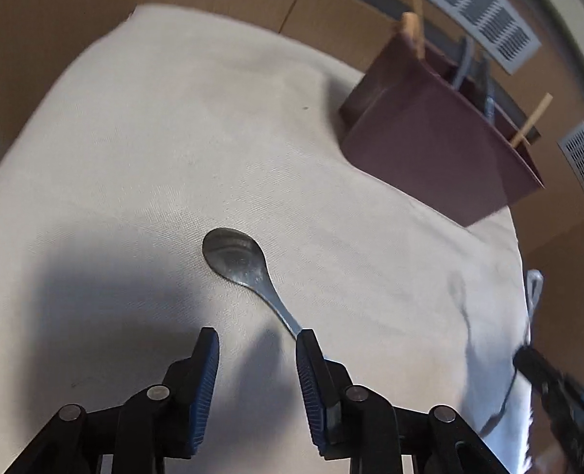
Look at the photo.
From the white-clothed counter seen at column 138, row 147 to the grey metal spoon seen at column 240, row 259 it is 9.4cm.
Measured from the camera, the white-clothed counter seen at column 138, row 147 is 16.0cm away.
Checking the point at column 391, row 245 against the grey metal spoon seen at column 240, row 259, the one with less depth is the grey metal spoon seen at column 240, row 259.
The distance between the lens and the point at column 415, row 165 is 22.4cm.
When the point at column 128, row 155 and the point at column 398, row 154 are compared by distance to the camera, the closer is the point at column 128, row 155.
